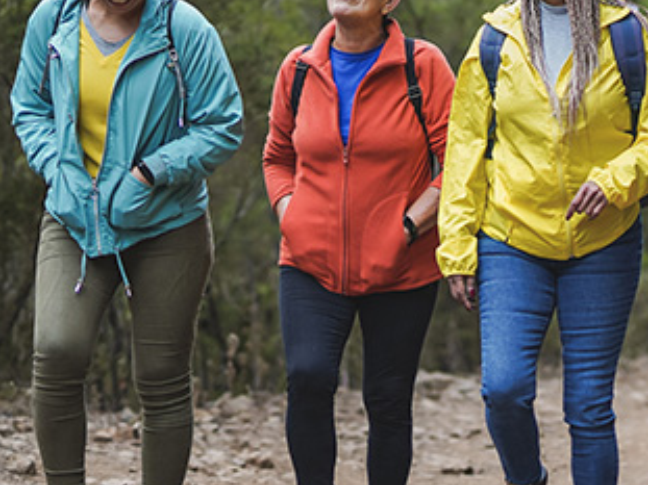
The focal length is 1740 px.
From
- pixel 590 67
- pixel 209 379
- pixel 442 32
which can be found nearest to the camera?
pixel 590 67

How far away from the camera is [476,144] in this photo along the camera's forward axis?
5145 mm

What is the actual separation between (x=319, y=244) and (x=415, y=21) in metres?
13.7

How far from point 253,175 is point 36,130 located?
920 centimetres

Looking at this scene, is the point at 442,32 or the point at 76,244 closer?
the point at 76,244

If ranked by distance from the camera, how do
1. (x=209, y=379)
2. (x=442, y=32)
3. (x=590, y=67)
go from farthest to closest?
(x=442, y=32), (x=209, y=379), (x=590, y=67)

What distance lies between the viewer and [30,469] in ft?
26.5

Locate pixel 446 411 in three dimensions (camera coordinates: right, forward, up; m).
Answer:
(0.79, 11.18, -1.08)

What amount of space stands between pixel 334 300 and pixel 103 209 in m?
0.75

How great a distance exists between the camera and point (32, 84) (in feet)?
18.0

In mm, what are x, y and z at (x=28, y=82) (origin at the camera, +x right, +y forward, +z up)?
(-908, 5482, 495)

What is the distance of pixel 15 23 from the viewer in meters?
11.5

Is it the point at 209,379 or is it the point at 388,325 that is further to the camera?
the point at 209,379

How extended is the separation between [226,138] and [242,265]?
11.4m

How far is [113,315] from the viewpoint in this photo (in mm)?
12493

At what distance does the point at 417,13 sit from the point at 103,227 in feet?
45.5

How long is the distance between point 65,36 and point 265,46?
8834 mm

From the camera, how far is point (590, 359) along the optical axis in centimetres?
506

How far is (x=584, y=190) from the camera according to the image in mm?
4853

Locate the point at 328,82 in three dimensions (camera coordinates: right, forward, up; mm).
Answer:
(14, 5407, 496)

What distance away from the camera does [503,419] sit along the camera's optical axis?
514cm

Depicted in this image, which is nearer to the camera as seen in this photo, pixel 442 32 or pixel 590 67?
pixel 590 67

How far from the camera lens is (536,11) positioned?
16.9ft
